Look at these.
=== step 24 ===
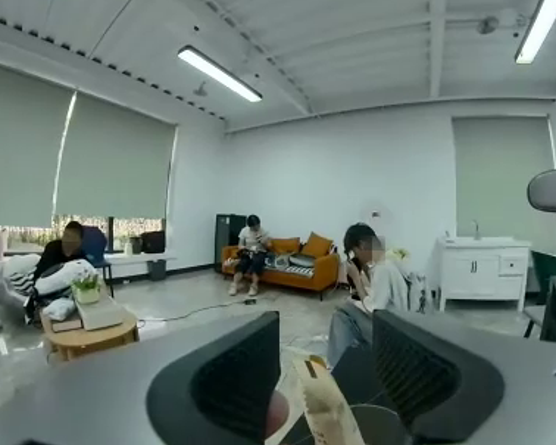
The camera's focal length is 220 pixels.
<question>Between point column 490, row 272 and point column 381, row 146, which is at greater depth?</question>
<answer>Point column 381, row 146.</answer>
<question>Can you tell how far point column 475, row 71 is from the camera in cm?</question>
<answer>160 cm.</answer>
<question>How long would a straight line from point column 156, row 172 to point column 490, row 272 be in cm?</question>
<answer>475 cm.</answer>
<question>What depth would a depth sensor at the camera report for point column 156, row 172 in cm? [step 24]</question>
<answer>349 cm.</answer>
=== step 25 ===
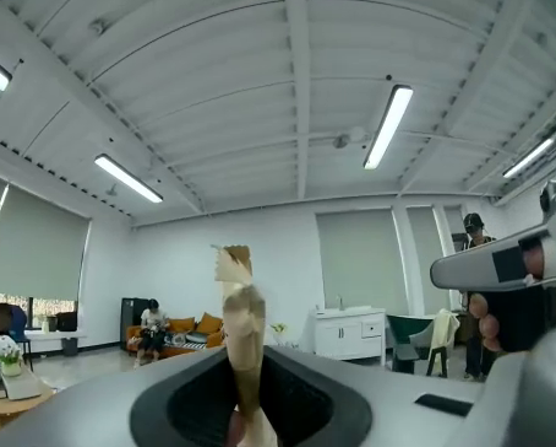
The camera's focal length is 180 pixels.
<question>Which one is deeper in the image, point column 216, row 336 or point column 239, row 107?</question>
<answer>Point column 216, row 336.</answer>
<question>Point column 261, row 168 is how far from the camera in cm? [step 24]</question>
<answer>384 cm.</answer>
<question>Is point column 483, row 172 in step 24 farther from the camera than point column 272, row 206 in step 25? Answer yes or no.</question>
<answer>No.</answer>
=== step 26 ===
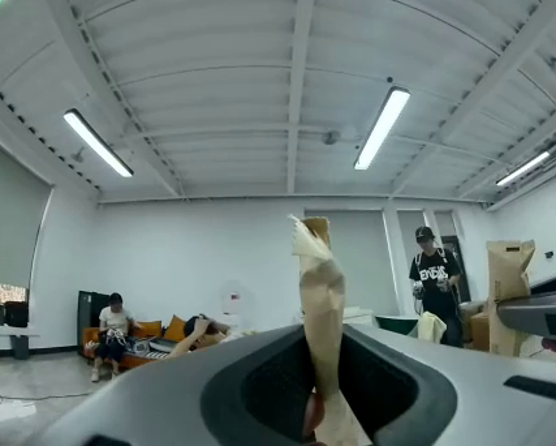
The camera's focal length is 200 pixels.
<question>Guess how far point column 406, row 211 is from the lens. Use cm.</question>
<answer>330 cm.</answer>
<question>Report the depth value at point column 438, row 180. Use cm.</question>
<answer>286 cm.</answer>
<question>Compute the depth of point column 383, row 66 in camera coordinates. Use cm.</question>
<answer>129 cm.</answer>
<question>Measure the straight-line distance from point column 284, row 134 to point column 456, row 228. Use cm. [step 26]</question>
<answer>405 cm.</answer>
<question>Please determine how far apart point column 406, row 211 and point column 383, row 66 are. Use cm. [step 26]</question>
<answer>286 cm.</answer>
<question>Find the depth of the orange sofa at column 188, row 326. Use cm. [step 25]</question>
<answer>252 cm.</answer>
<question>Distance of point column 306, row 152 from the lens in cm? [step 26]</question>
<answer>252 cm.</answer>
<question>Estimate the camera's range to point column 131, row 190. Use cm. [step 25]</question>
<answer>265 cm.</answer>
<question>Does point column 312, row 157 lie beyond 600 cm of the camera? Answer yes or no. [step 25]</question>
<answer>No.</answer>
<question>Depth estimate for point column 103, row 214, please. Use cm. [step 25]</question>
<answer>274 cm.</answer>
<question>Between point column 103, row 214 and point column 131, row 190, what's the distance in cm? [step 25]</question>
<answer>98 cm.</answer>
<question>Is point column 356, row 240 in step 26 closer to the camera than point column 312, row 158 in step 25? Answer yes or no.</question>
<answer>No.</answer>
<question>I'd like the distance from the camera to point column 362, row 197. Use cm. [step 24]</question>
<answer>288 cm.</answer>
